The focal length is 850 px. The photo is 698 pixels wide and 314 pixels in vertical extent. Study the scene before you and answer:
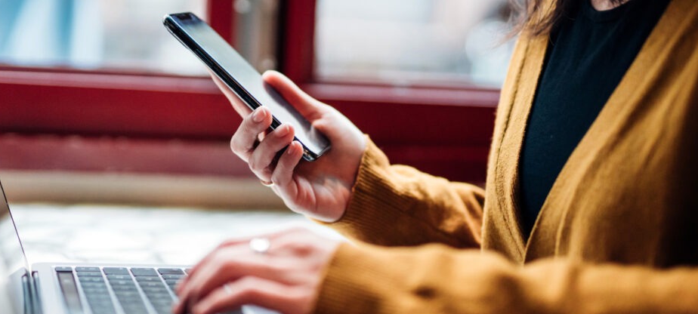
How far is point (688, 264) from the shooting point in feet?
1.83

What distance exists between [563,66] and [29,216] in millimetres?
736

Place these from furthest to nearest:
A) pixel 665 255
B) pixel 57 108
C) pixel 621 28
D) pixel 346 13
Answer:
pixel 346 13
pixel 57 108
pixel 621 28
pixel 665 255

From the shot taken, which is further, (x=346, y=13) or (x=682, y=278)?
(x=346, y=13)

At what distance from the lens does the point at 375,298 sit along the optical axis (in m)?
0.47

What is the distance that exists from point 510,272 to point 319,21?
0.97 metres

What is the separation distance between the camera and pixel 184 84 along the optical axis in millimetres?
1295

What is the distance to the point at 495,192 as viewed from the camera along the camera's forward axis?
772 mm

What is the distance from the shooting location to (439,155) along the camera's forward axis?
1400 millimetres

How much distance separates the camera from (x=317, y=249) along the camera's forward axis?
0.52 metres

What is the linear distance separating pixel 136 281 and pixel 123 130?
0.66 metres

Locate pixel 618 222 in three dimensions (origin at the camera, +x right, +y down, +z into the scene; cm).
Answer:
(17, 4, 56)

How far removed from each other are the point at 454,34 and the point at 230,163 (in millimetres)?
743

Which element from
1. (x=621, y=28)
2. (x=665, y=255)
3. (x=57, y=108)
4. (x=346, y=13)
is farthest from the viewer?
(x=346, y=13)

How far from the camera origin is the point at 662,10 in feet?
2.07

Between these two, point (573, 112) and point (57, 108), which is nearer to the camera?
point (573, 112)

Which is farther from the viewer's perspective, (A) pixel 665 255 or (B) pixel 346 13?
(B) pixel 346 13

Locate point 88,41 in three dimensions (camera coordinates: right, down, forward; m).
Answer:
(-0.42, -0.19, 1.35)

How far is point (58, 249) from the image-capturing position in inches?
37.0

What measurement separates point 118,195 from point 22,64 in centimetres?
25

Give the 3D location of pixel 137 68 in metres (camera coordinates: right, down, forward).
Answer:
(-0.33, -0.14, 1.32)

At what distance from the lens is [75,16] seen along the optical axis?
4.47ft

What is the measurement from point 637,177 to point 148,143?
0.87m
